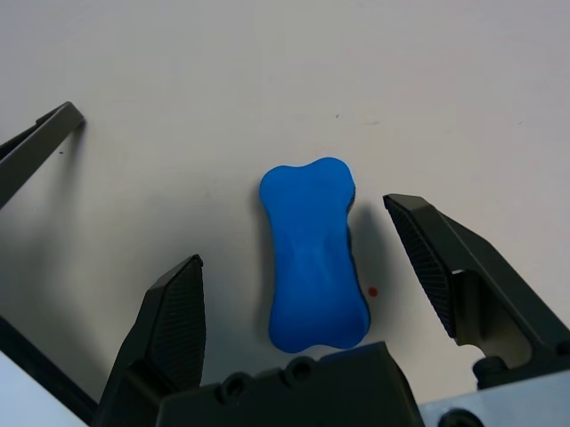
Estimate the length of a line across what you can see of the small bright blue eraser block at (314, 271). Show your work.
True size ≈ 7.1 cm
Edge pixels: (306, 165), (320, 343)
Size in the image = sqrt((320 - 306)^2 + (343 - 165)^2) = 179 px
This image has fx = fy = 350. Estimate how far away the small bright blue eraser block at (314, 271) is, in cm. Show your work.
Distance from the camera = focal length * true size / size in the image = 350 * 7.1 / 179 = 13.9 cm
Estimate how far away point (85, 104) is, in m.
0.169
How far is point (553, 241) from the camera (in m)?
0.146
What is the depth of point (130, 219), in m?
0.162
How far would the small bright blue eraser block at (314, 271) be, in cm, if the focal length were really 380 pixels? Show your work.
Distance from the camera = focal length * true size / size in the image = 380 * 7.1 / 179 = 15.1 cm
